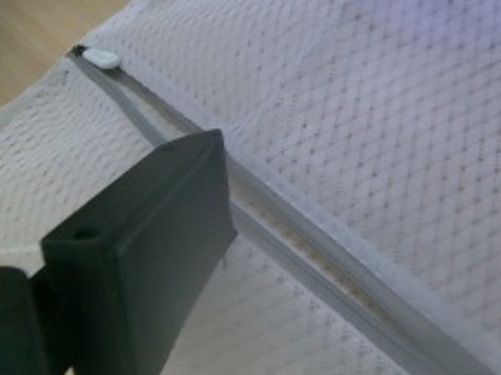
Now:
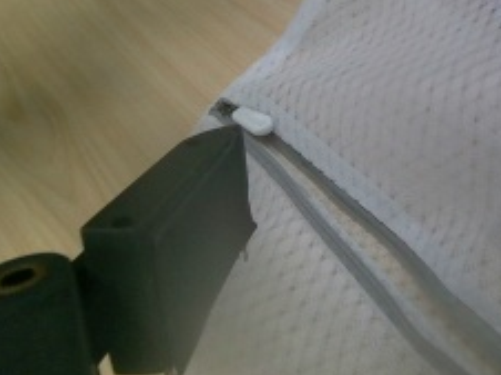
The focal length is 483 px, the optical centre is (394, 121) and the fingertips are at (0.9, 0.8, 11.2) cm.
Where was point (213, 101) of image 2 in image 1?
[70, 47]
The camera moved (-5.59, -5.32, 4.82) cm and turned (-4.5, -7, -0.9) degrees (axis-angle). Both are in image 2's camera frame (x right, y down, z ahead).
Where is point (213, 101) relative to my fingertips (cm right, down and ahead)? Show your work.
Match in image 1: (70, 47)
Lens distortion: small
With the camera's turn undone = (70, 47) rotated by (4.5, 7, 0.9) degrees = (147, 10)
Disparity in y = 10 - 101 = -91 px
Pixels from centre = 10 - 121 = -111 px
Depth = (focal length * move down - pixels from centre * move ahead) / disparity = (483 * (-5.32) - (-111) * 4.82) / (-91) = (-2569.56 - (-535.02)) / (-91) = -2034.54 / (-91) = 22.4 cm
Right of the camera = (x - centre x) * depth / focal length = (213 - 394) * 22.4 / 483 = -8.4 cm
Down from the camera = (y - centre y) * depth / focal length = (101 - 121) * 22.4 / 483 = -0.9 cm
Offset = (right, down, depth) - fingertips = (-8.4, -0.9, 22.4) - (0.9, 0.8, 11.2) = (-9.3, -1.7, 11.2) cm
Between the fingers? no
